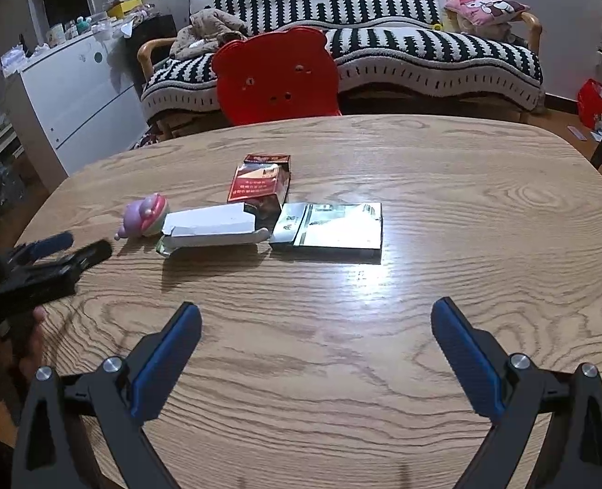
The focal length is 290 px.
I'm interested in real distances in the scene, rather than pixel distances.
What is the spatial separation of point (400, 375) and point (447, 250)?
124 millimetres

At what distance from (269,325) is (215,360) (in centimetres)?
5.4

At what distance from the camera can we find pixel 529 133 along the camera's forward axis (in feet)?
1.107

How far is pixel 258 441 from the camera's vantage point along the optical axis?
164 mm

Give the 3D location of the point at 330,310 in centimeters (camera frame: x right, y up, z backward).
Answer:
(2.4, -5.3, -22.3)

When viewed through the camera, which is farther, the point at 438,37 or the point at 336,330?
the point at 438,37

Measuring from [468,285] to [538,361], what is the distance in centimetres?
9.5

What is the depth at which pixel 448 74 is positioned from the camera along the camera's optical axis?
715mm

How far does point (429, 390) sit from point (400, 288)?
0.089m

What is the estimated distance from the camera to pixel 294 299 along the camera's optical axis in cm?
23.7

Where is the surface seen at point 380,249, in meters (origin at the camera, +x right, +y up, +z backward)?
(0.069, -0.005, -0.242)

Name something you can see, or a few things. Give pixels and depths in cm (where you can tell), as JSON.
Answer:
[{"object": "red carton", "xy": [259, 183], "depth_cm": 29.5}, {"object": "striped sofa", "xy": [363, 33], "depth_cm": 80.9}, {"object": "silvery flat box", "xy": [335, 229], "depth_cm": 26.0}, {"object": "white cabinet", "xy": [80, 102]}]

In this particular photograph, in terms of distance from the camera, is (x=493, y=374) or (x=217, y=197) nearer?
(x=493, y=374)

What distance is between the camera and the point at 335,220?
26.8cm

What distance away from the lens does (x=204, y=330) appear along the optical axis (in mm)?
229

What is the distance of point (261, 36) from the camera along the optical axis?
1.944 feet

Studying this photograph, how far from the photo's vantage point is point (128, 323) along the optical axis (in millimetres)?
244
